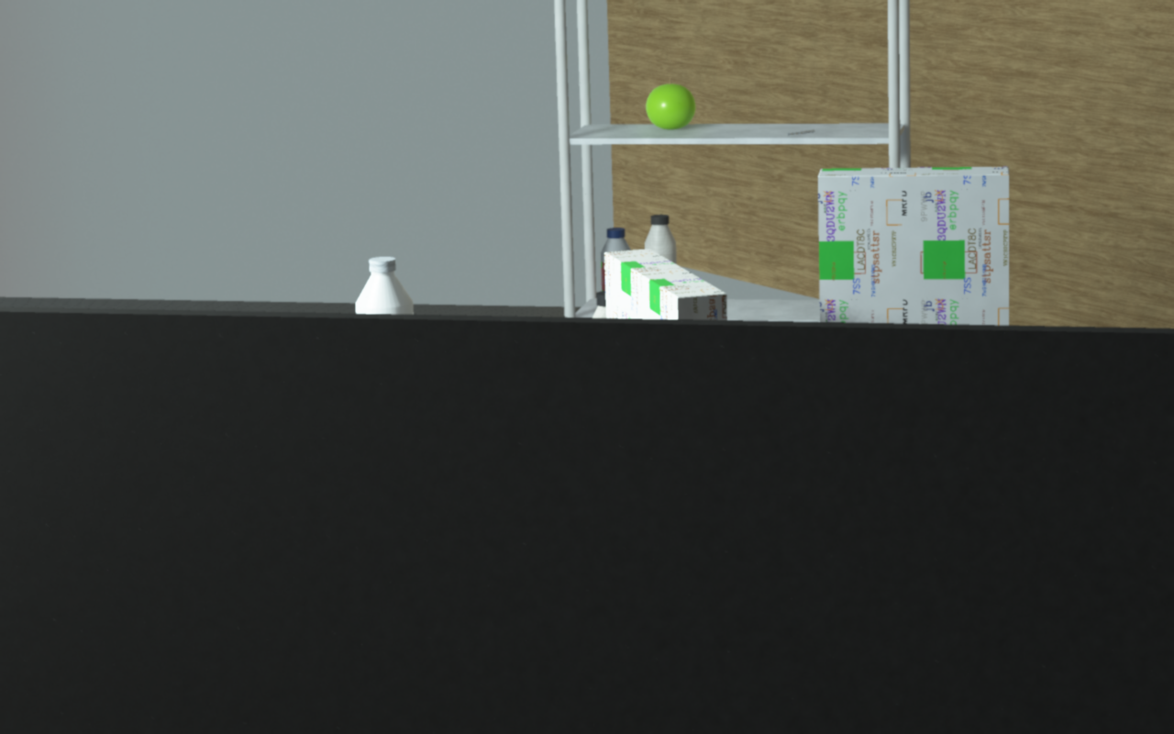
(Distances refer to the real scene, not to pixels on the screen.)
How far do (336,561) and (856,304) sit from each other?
0.779m

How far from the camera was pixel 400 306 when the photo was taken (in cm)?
321.7

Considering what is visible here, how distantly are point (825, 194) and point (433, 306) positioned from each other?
477.8 cm

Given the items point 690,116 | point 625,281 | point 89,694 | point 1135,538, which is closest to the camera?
point 1135,538

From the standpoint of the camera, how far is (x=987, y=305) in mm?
2976

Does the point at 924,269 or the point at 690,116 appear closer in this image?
the point at 924,269

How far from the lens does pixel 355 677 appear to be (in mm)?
2472

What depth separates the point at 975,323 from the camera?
2982 millimetres

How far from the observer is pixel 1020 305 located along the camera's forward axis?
6951 mm

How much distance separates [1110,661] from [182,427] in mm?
821

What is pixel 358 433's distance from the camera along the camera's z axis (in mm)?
2420

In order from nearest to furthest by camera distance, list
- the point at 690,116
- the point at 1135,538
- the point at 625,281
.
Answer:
the point at 1135,538 → the point at 625,281 → the point at 690,116

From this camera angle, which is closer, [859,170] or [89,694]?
[89,694]

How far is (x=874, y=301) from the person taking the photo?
2992 millimetres

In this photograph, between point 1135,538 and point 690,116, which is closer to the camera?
point 1135,538

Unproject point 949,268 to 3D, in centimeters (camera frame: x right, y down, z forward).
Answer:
(38.4, -10.4, 297.3)

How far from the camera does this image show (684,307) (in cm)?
278.7

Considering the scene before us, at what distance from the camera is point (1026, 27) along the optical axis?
6785 mm

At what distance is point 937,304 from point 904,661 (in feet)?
2.351

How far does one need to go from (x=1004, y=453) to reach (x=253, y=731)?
2.367 ft

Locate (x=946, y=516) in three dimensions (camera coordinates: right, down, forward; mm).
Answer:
(296, 123, 2312)

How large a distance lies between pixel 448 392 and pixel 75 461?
0.355 meters

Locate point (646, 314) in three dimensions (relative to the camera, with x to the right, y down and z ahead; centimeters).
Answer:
(6.1, -5.4, 290.0)
